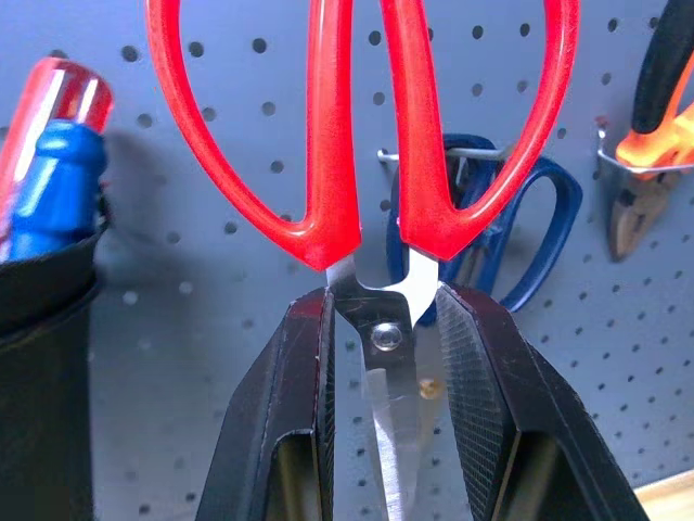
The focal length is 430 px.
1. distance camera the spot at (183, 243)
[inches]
Around 7.9 in.
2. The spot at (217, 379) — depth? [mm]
I'd say 231 mm.
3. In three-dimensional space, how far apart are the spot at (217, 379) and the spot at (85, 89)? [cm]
~15.1 cm
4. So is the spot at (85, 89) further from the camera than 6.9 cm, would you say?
yes
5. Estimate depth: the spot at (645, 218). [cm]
23.5 cm or so.
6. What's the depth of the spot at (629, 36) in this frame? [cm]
21.6 cm from the camera.
